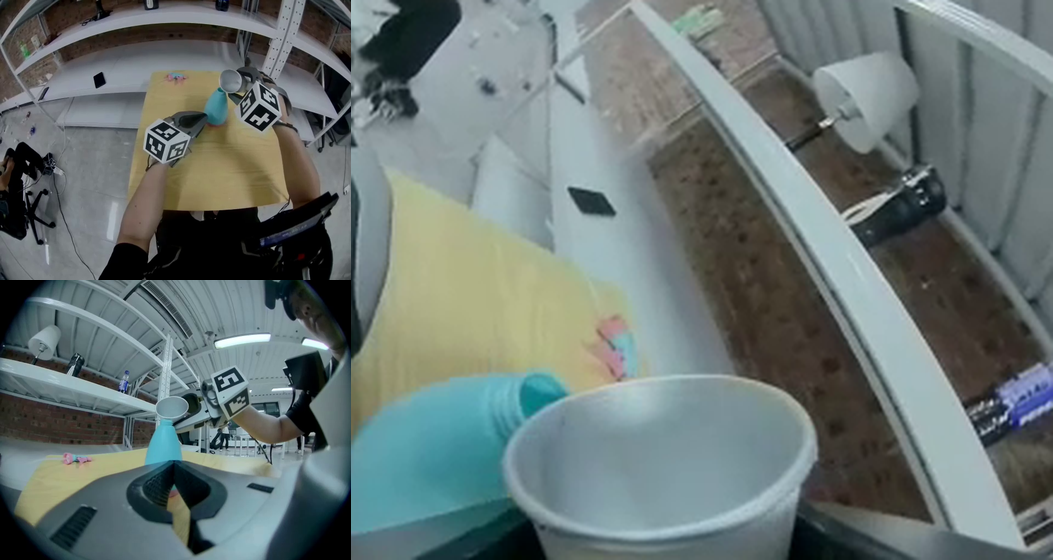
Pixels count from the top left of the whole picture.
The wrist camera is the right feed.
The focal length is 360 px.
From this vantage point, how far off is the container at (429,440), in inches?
3.5 in.
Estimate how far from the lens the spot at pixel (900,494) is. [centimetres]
74.0 cm.
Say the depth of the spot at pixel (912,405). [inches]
12.0 in.
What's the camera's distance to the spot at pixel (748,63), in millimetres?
1778 mm.
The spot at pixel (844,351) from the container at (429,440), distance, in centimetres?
101.5 cm.
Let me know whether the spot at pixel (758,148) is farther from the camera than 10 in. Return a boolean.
True
